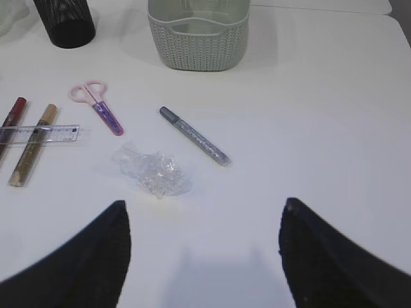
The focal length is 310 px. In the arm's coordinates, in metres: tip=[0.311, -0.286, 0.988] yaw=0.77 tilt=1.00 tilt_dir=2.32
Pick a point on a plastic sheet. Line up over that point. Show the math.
Plastic sheet: at (152, 169)
Spot straight below the gripper: (193, 294)
Offset right in the image ≈ -0.052 m
Offset up in the image ≈ 0.145 m
Image right, in the arm's axes = (cos(yaw), sin(yaw)) = (cos(0.77), sin(0.77)) = (0.718, 0.696)
Image up, in the arm's axes = (-sin(yaw), cos(yaw)) = (-0.696, 0.718)
Move = offset right · image right + offset up · image up = -0.052 · (0.718, 0.696) + 0.145 · (-0.696, 0.718) = (-0.138, 0.068) m
New position = tip + move = (0.311, -0.286) + (-0.138, 0.068) = (0.173, -0.218) m
Distance to move = √((-0.138)² + 0.068²) = 0.154 m
Already lined up (within 0.02 m)? 0.154 ≥ 0.02, so no
